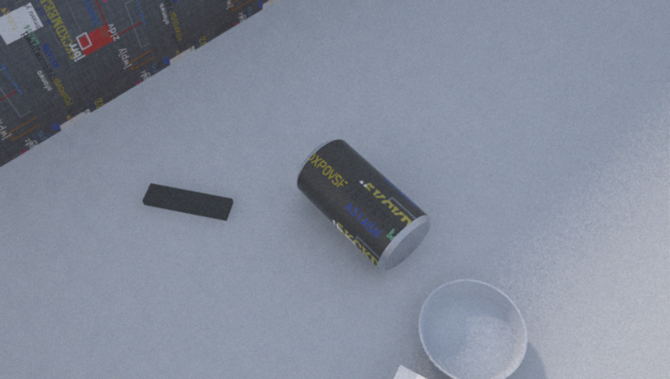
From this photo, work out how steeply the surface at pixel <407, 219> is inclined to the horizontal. 7°
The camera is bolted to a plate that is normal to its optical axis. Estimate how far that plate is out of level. 33°
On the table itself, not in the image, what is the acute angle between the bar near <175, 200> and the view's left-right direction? 12°
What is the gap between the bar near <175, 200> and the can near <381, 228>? 7 cm
